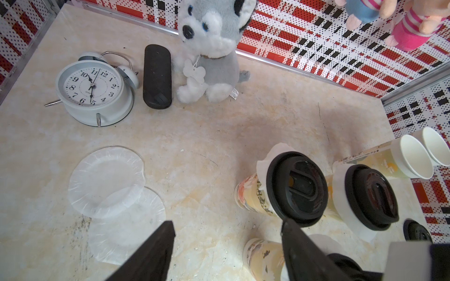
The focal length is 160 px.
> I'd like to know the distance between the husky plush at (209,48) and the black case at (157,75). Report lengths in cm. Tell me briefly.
About 14.9 centimetres.
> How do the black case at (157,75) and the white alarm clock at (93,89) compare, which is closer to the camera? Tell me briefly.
Pretty sure it's the white alarm clock.
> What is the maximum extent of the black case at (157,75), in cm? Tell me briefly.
About 15.8 centimetres, I think.
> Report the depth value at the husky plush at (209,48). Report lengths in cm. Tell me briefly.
Estimated at 27.6 centimetres.
